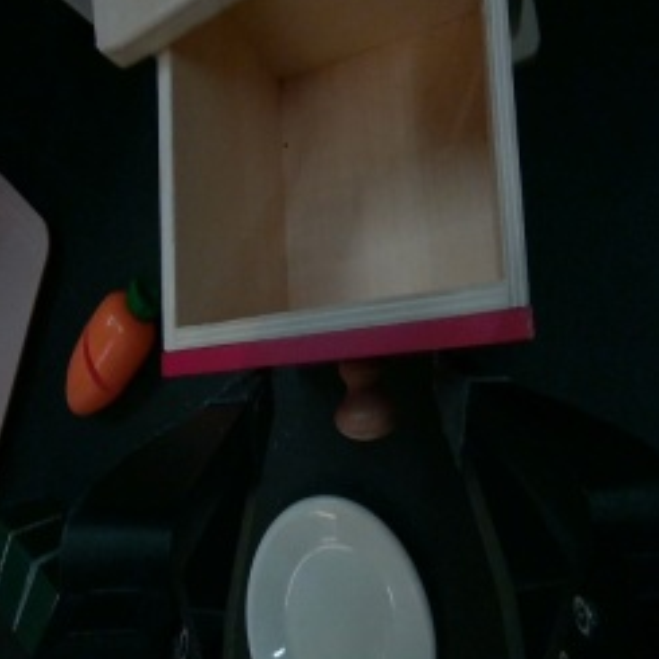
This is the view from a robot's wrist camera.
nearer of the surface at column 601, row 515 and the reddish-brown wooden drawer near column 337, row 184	the surface at column 601, row 515
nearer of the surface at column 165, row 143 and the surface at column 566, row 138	the surface at column 165, row 143
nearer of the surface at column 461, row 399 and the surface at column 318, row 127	the surface at column 461, row 399
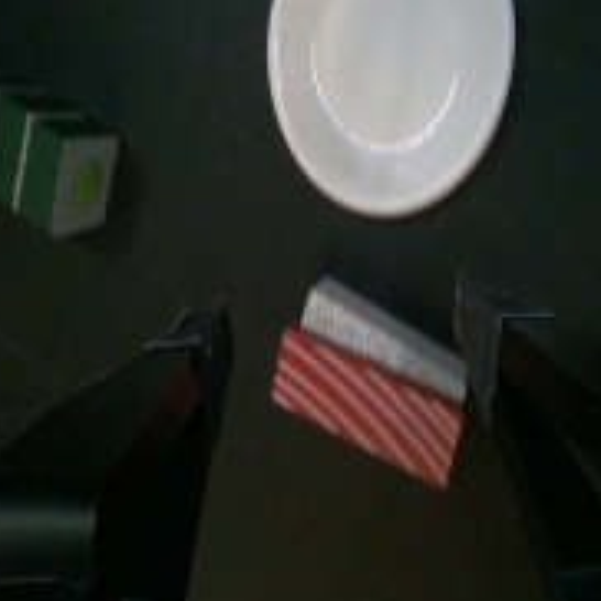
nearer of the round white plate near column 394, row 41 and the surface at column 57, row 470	the surface at column 57, row 470
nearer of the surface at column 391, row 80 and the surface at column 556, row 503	the surface at column 556, row 503
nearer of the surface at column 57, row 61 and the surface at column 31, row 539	the surface at column 31, row 539
